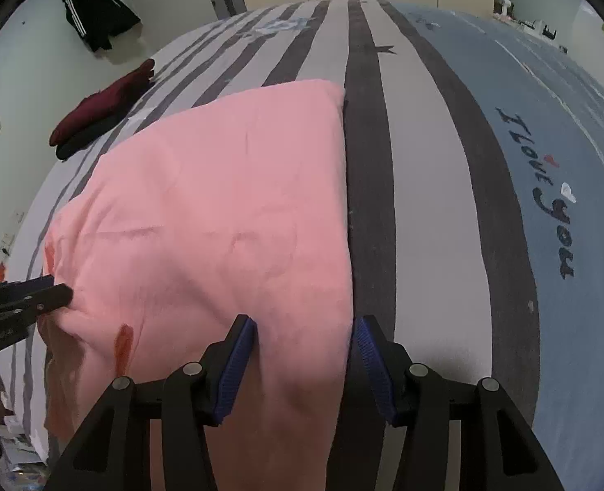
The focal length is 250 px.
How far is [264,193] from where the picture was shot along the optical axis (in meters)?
0.16

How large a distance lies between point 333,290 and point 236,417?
86 mm

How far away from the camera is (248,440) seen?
10.0cm

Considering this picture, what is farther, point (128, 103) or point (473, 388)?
point (128, 103)

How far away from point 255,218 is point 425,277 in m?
0.10

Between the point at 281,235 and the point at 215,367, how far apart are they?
3.25 inches

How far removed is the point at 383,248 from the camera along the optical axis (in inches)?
5.52

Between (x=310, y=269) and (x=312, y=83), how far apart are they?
0.19m

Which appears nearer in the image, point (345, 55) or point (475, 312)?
point (475, 312)

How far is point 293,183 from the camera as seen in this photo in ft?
0.52

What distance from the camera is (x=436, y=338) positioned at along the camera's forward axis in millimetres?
111

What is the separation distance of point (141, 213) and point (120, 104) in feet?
1.44

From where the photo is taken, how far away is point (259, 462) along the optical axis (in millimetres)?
93

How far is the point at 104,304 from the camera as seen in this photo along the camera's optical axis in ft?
0.47

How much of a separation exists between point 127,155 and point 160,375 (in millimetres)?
228

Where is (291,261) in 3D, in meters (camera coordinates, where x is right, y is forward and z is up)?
(-0.005, 0.135, -0.009)

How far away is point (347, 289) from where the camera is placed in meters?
0.13

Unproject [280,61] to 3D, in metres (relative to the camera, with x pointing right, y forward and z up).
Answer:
(-0.032, 0.296, 0.270)

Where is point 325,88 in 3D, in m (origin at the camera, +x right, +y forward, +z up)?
(0.022, 0.203, 0.147)

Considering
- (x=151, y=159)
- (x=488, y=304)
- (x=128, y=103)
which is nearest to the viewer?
(x=488, y=304)

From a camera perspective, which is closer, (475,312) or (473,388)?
(473,388)

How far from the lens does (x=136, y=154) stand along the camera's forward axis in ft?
0.69

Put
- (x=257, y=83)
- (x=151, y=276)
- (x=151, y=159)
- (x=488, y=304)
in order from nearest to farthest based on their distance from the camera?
(x=488, y=304) < (x=151, y=276) < (x=151, y=159) < (x=257, y=83)
